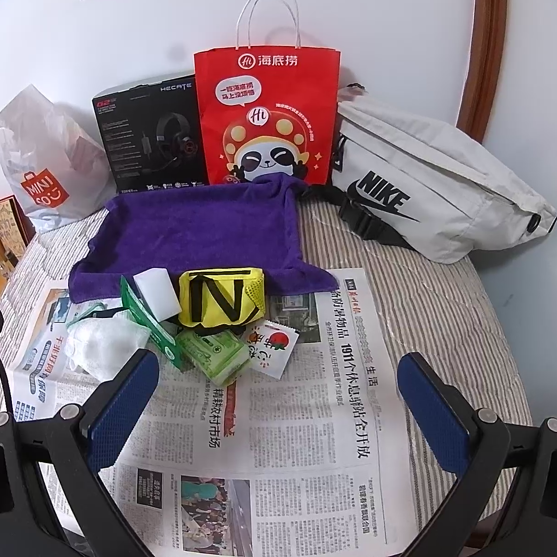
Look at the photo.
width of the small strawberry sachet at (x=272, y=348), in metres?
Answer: approximately 0.061 m
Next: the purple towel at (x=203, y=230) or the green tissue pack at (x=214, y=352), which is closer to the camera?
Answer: the green tissue pack
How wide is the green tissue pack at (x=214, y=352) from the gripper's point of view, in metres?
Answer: approximately 0.066 m
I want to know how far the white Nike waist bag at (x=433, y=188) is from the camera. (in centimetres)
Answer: approximately 34.9 cm
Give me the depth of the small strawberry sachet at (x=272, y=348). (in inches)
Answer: approximately 12.4 in
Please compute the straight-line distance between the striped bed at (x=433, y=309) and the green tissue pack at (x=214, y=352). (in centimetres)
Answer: approximately 29.8 cm
